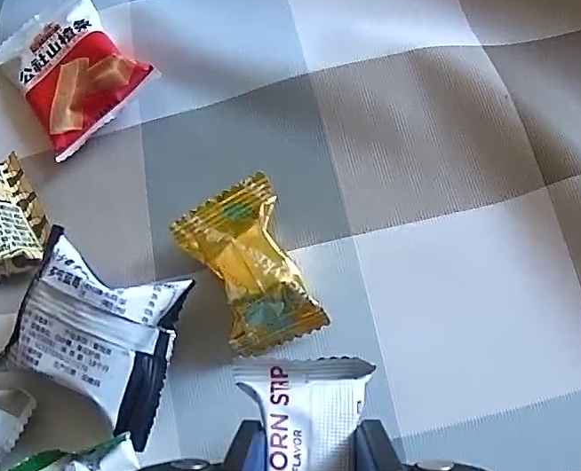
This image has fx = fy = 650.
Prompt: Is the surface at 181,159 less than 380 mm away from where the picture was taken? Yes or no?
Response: Yes

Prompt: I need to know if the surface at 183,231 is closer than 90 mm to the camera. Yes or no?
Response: No

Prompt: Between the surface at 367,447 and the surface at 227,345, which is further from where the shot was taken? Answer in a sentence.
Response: When the surface at 227,345 and the surface at 367,447 are compared by camera distance, the farther is the surface at 227,345.

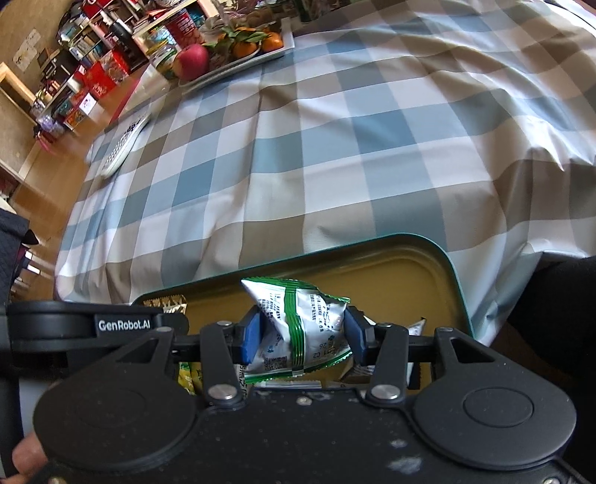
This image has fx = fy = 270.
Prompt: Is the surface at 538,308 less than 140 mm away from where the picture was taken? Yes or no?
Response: No

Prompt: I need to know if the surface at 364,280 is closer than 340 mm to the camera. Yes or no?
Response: Yes

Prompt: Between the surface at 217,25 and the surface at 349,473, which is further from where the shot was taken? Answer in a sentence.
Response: When the surface at 349,473 and the surface at 217,25 are compared by camera distance, the farther is the surface at 217,25.

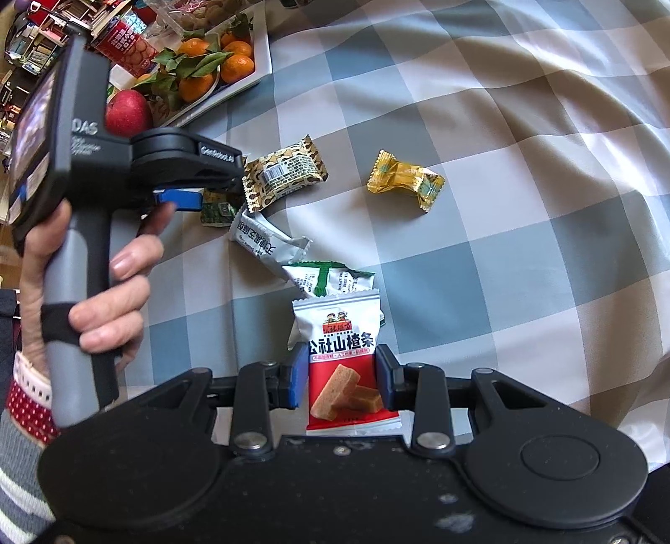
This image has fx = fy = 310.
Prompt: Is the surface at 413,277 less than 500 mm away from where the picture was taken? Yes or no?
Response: Yes

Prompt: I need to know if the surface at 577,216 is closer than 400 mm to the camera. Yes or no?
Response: Yes

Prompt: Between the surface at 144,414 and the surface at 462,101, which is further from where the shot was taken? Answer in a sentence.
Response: When the surface at 462,101 and the surface at 144,414 are compared by camera distance, the farther is the surface at 462,101.

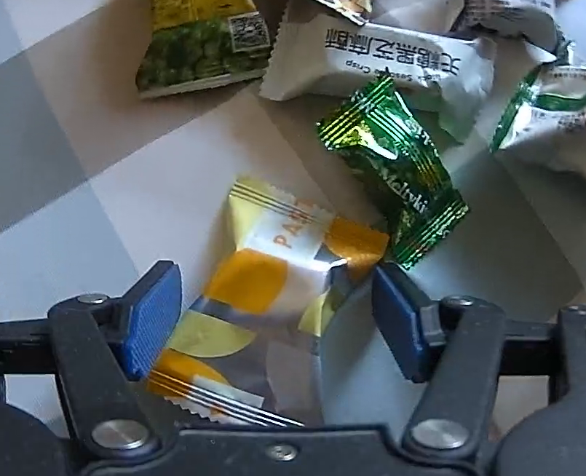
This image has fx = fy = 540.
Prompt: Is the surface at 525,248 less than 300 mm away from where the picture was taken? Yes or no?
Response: Yes

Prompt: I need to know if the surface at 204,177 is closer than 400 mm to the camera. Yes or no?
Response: Yes

